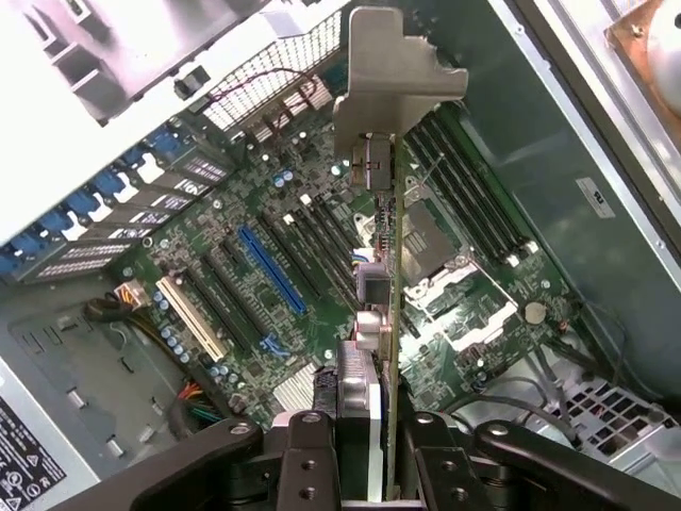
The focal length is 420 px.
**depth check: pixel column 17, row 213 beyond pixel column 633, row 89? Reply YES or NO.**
NO

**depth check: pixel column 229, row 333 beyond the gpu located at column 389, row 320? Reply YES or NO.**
YES

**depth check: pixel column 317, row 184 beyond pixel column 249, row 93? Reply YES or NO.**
YES

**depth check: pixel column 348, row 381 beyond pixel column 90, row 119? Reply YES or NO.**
NO

